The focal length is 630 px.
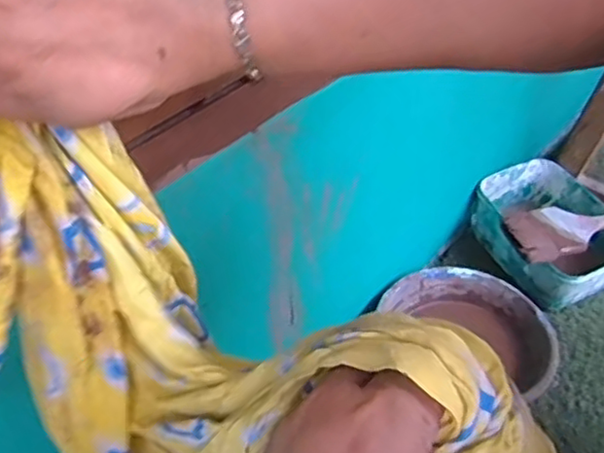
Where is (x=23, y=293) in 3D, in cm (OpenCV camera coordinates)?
(-14.5, 3.5, 32.2)

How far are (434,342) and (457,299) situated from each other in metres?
0.656

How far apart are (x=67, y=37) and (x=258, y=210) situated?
0.952 ft

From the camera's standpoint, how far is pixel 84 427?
346 mm

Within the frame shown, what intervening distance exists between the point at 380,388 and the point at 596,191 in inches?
35.18

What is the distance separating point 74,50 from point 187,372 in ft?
0.563

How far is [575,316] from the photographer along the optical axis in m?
0.873

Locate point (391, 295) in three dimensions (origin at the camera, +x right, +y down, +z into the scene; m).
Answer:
(0.110, 0.085, 0.789)

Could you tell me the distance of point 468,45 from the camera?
281mm

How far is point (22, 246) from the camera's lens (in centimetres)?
30.8

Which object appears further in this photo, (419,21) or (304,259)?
(304,259)

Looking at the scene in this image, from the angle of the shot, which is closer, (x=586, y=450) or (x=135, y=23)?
(x=135, y=23)

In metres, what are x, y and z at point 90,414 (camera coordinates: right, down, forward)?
(-0.118, 0.105, 0.345)

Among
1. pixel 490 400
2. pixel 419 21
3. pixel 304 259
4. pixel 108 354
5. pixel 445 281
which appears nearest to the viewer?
pixel 490 400

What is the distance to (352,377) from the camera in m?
0.216

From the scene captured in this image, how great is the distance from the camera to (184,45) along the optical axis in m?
0.267

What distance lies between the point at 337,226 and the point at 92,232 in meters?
0.341

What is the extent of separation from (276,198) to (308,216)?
56mm

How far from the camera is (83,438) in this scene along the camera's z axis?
0.346 meters

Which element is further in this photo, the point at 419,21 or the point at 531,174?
the point at 531,174

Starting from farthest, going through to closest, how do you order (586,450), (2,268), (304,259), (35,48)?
(586,450) → (304,259) → (2,268) → (35,48)

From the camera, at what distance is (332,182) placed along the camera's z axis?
0.600 meters

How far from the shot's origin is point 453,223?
0.943 meters
